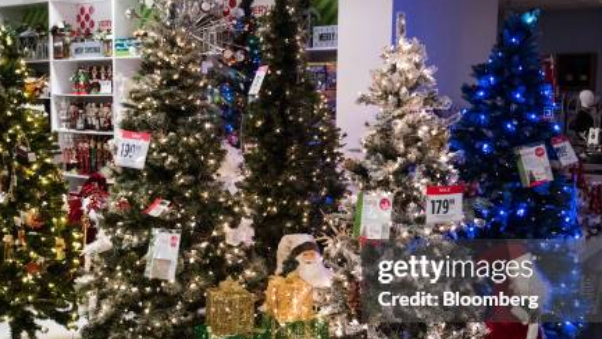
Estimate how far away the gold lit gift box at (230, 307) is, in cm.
312.9
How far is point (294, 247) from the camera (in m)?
3.781
